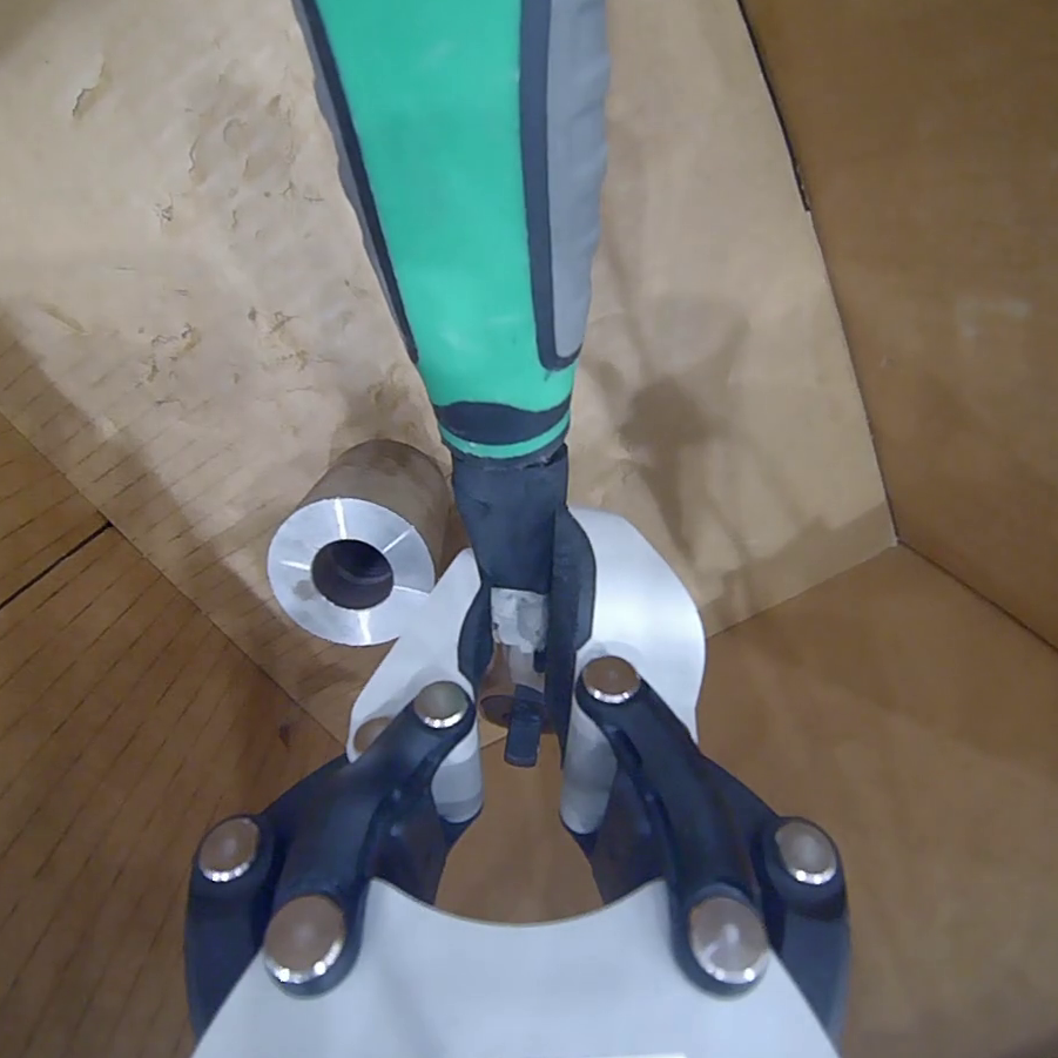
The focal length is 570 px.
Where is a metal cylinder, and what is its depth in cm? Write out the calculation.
Location: (354, 558)
Endpoints: (301, 626), (436, 464)
Apparent size = √((436 − 301)² + (626 − 464)²) = 211 px
Actual size ≈ 5.9 cm
Distance from the camera = focal length × actual size / apparent size = 570 × 5.9 / 211 = 15.9 cm
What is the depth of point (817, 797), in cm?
16.0
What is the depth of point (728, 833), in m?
0.069
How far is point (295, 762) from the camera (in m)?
0.204
